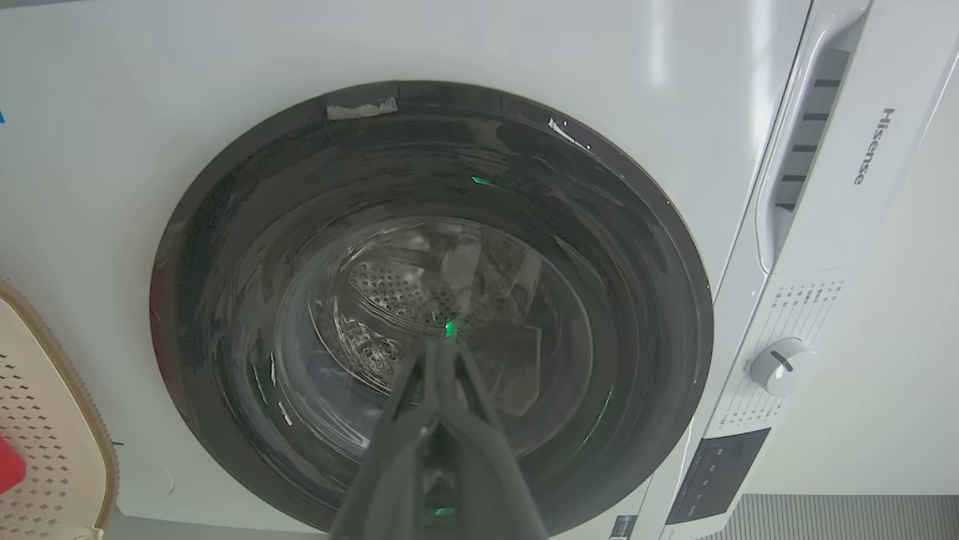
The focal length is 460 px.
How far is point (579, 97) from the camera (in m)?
0.321
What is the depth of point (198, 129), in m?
0.350
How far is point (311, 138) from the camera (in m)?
0.317
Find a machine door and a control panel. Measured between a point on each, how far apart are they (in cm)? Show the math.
Machine door: pixel (226, 282), depth ≈ 39.5 cm
Control panel: pixel (773, 318), depth ≈ 43.3 cm
Gap across the image ≈ 50.3 cm
Depth gap = 43.3 - 39.5 = 3.8 cm
Total distance = √(gap across the image² + depth gap²) = √(50.3² + 3.8²) = 50.4 cm
